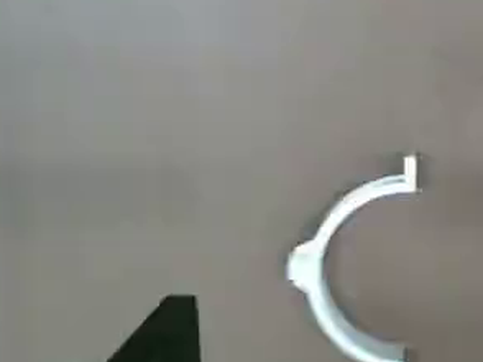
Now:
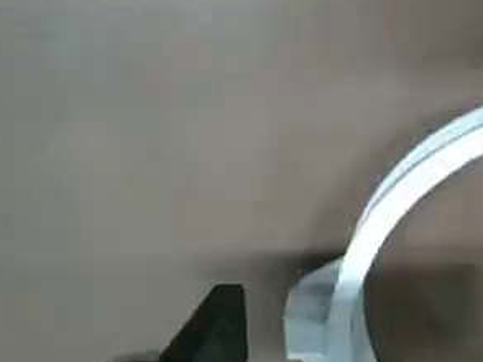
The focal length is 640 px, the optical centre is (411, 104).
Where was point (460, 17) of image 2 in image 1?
[364, 143]
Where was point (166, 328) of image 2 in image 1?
[228, 268]
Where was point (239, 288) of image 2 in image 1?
on the gripper
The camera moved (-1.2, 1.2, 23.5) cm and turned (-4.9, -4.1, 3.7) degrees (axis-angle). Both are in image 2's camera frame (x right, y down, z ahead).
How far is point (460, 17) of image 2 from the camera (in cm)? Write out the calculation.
Same point in image 1: (364, 143)
Lens distortion: small
Corrected for the turn = (364, 143) rotated by (4.9, 4.1, -3.7) degrees = (411, 90)
Shift in y = 90 - 17 = 73 px
Pixels from centre = 90 - 104 = -14 px
Depth = (focal length × move down - pixels from centre × move ahead) / shift = (640 × 1.2 - (-14) × 23.5) / 73 = (768 - (-329)) / 73 = 1097 / 73 = 15.0 cm
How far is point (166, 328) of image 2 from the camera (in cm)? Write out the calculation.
Same point in image 1: (228, 268)
Lens distortion: small
Corrected for the turn = (228, 268) rotated by (4.9, 4.1, -3.7) degrees = (288, 218)
Shift in x = 288 - 166 = 122 px
Pixels from centre = 288 - 411 = -123 px
Depth = (focal length × move right - pixels from centre × move ahead) / shift = (640 × (-1.2) - (-123) × 23.5) / 122 = (-768 - (-2890.5)) / 122 = 2122.5 / 122 = 17.4 cm
